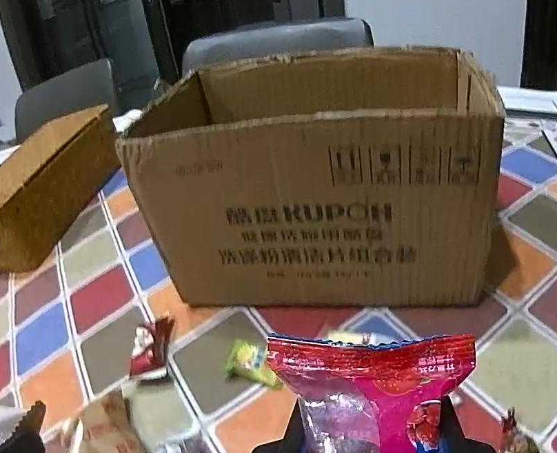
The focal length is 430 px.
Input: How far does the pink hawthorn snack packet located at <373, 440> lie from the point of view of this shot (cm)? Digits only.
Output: 8.7
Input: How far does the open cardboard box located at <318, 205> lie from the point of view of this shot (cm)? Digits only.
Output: 25.0
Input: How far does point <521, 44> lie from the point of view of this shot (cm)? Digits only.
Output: 116.0
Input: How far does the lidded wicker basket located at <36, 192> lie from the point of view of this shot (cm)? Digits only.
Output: 45.6
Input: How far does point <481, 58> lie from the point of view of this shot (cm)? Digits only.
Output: 124.0
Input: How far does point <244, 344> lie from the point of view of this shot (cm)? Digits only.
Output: 29.4
